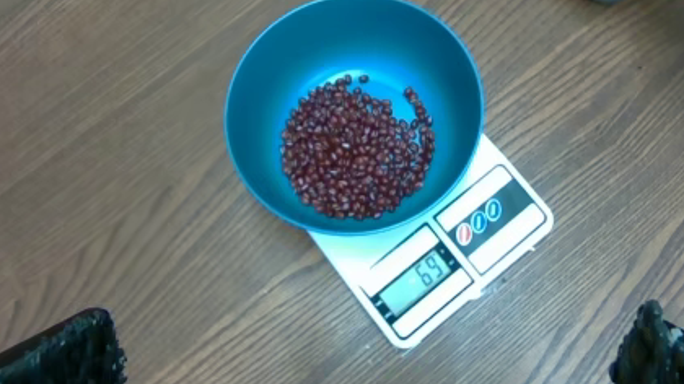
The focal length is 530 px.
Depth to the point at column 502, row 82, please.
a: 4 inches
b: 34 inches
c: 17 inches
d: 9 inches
c
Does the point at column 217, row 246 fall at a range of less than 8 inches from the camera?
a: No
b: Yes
a
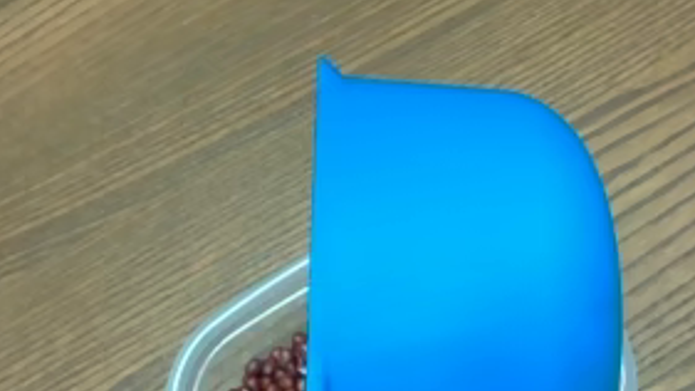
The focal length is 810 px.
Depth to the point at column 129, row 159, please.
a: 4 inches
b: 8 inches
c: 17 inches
c
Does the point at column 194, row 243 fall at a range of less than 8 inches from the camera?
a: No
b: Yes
a
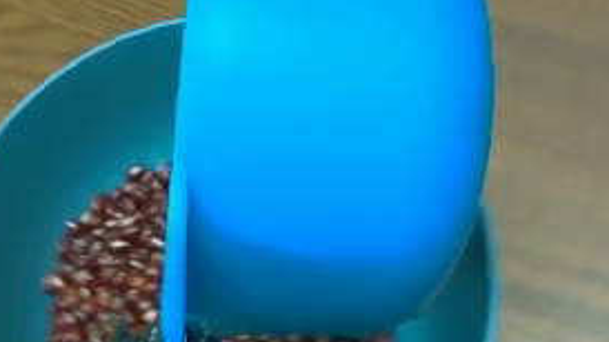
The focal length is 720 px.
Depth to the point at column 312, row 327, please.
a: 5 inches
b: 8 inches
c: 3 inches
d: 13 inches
a
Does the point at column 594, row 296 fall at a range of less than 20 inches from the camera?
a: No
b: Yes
b
